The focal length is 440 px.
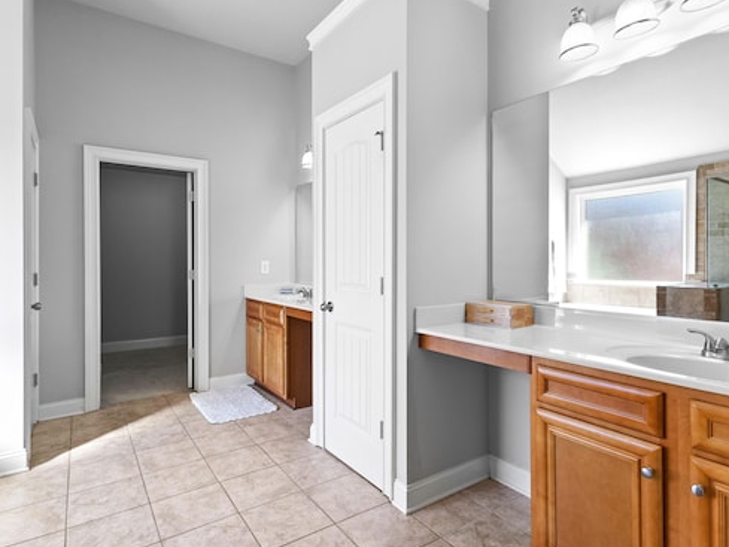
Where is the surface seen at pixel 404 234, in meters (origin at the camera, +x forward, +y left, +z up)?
(2.11, -0.19, 0.19)

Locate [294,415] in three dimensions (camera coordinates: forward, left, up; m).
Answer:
(3.40, 0.55, -1.10)

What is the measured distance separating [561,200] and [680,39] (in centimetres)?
76

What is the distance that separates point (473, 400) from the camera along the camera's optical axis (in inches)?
94.6

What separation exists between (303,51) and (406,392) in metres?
3.41

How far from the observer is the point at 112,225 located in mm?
5720

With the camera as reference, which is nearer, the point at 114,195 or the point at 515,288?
the point at 515,288

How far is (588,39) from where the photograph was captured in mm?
1919

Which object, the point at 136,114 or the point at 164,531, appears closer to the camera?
the point at 164,531

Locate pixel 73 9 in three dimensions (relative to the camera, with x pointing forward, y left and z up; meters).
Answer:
(3.31, 2.26, 2.05)

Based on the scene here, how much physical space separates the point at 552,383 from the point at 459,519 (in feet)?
2.99

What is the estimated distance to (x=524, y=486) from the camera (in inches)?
90.5

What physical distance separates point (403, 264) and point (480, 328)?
50 cm

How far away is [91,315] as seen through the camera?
3.40 meters

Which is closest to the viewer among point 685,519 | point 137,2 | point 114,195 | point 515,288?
point 685,519

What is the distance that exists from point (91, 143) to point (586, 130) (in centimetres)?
349

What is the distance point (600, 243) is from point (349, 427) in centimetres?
165

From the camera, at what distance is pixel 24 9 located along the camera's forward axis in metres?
2.45

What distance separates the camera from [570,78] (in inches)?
82.2

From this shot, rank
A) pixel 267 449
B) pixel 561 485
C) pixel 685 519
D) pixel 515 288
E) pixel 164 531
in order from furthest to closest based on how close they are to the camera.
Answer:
pixel 267 449 > pixel 515 288 > pixel 164 531 > pixel 561 485 > pixel 685 519

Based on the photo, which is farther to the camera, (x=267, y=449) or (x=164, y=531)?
(x=267, y=449)

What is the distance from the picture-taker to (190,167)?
3816mm

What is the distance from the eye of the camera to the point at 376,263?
7.52 feet
